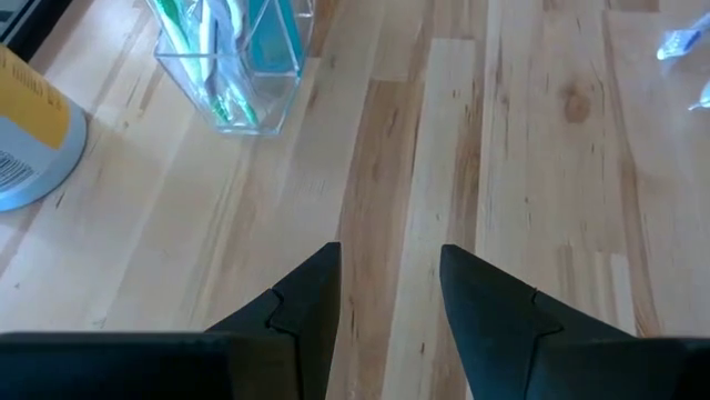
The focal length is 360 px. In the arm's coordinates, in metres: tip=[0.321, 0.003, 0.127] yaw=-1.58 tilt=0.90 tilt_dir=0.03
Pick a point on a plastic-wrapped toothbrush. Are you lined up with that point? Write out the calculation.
Plastic-wrapped toothbrush: pixel (681, 39)
Where the gripper would land, going straight down: (387, 340)
Error right in the picture ≈ 0.216 m
Error up in the picture ≈ 0.189 m
Picture right, in the arm's axes = (cos(yaw), sin(yaw)) = (cos(-1.58), sin(-1.58)) = (-0.009, -1.000)
Picture up, in the arm's axes = (-sin(yaw), cos(yaw)) = (1.000, -0.009)
Move = error right * picture right + error up * picture up = 0.216 * (-0.009, -1.000) + 0.189 * (1.000, -0.009) = (0.187, -0.218) m
Target = tip + move = (0.321, 0.003) + (0.187, -0.218) = (0.508, -0.215) m
Length of the move = sqrt(0.187^2 + (-0.218)^2) = 0.287 m
Lined up (within 0.02 m)? 0.287 >= 0.02, so no
